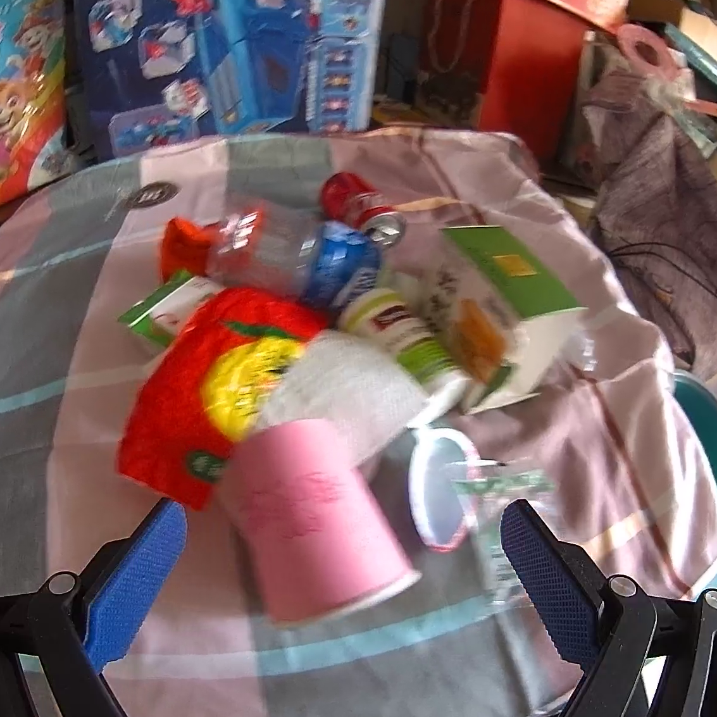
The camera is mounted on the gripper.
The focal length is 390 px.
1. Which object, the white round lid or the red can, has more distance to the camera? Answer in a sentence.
I'd go with the red can.
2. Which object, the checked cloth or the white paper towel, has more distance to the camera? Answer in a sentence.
I'd go with the checked cloth.
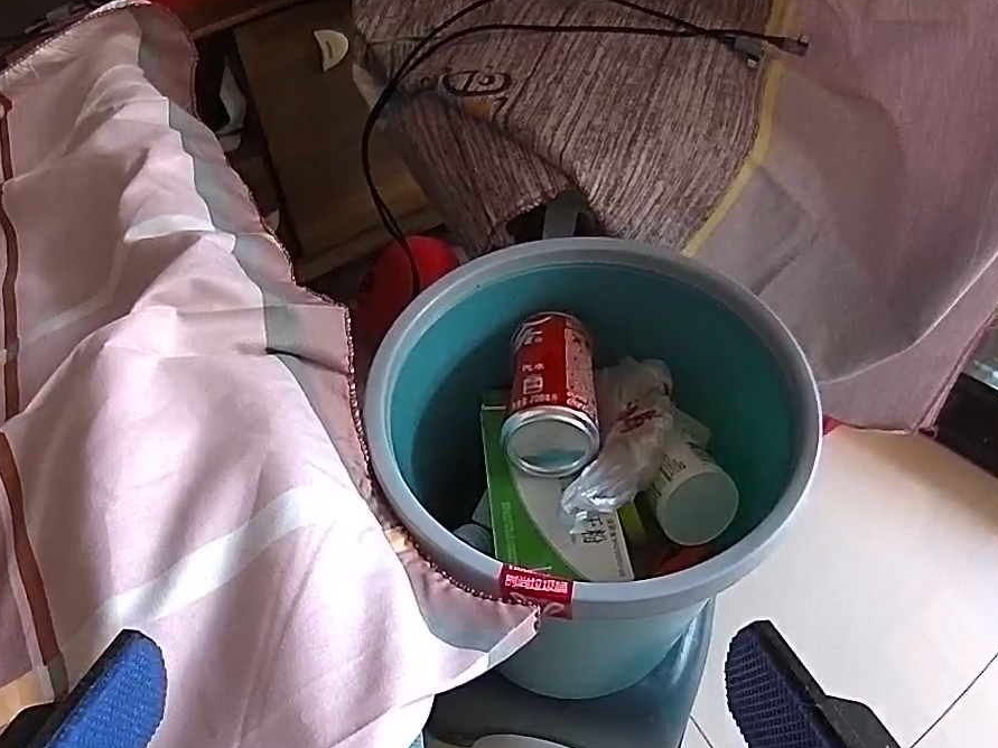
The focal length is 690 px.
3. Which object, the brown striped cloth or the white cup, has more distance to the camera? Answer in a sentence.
I'd go with the brown striped cloth.
